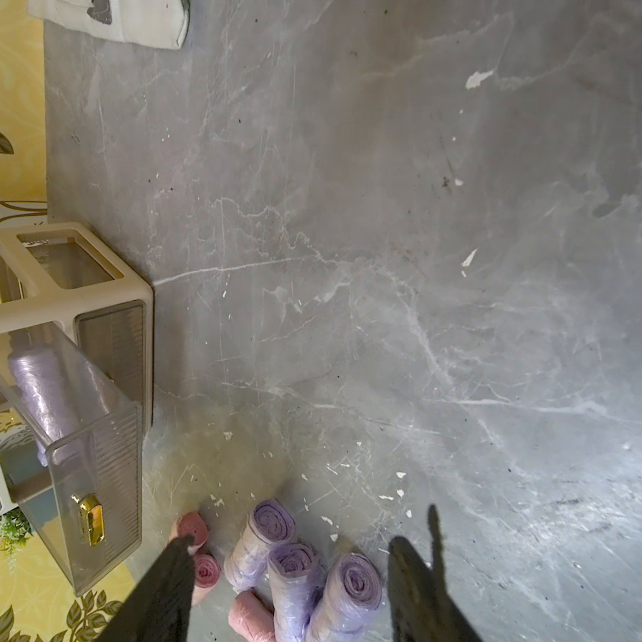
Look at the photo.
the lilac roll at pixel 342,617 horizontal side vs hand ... right
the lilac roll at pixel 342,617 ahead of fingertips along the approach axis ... 4 in
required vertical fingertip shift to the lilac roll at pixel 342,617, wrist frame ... down 7 in
